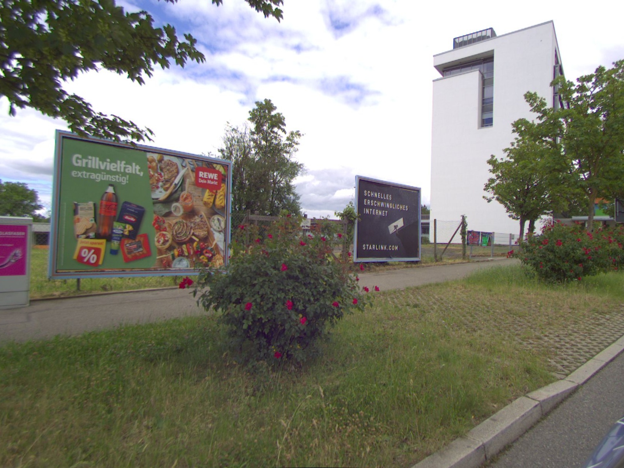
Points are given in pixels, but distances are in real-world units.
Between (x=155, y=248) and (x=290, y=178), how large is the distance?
3273cm

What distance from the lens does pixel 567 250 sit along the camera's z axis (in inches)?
378

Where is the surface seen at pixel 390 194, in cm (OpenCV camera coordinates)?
(290, -141, 1411)

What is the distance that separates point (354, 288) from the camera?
9.21 meters

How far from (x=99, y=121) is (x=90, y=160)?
460 centimetres

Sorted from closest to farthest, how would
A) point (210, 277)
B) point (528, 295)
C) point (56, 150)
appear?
point (210, 277) → point (56, 150) → point (528, 295)

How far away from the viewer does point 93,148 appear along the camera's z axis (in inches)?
318

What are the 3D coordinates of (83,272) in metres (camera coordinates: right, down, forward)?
(-4.62, 0.76, 7.92)

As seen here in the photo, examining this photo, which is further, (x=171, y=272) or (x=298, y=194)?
(x=298, y=194)

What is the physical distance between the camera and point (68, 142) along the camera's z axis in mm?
7743

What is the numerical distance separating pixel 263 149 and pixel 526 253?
91.9 ft

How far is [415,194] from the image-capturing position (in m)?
15.1

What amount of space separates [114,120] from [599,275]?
12.1m

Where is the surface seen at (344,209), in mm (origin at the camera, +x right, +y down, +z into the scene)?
(1098, -785, 12716)

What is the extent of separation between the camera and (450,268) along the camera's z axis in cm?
1391

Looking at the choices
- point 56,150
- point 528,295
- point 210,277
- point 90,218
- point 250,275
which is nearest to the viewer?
point 250,275

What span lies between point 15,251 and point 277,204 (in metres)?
35.1

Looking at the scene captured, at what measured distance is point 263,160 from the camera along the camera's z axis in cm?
3519

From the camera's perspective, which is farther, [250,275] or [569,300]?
[569,300]

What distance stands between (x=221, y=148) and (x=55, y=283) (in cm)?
2889

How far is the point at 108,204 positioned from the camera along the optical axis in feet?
27.0

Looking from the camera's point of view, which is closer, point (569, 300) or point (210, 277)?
point (210, 277)

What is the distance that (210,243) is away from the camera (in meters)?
9.69
